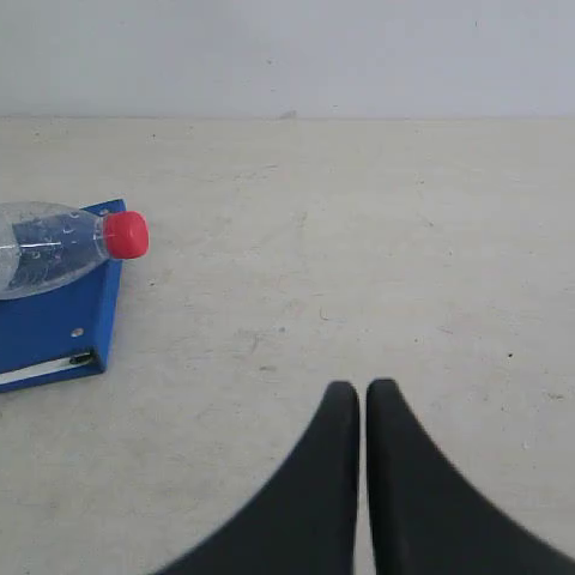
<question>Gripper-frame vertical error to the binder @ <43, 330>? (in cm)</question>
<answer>10.2cm down.</answer>
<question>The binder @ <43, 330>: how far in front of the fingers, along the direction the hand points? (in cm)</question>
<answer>24.5cm.</answer>
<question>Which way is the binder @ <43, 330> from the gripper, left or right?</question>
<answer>Left.</answer>
